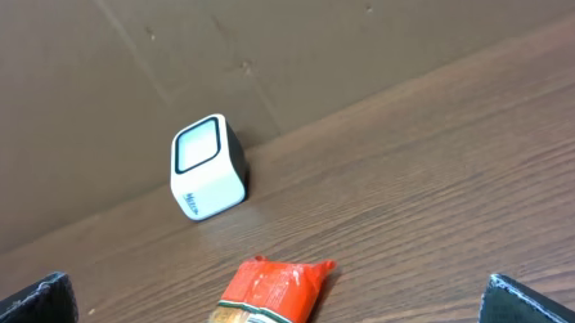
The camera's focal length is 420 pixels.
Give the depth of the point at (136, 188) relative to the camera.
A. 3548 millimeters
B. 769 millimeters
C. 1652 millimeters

B

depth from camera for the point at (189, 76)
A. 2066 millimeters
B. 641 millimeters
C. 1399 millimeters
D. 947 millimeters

B

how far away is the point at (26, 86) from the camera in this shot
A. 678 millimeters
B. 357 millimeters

A

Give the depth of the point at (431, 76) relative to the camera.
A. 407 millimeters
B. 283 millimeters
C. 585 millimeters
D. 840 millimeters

C

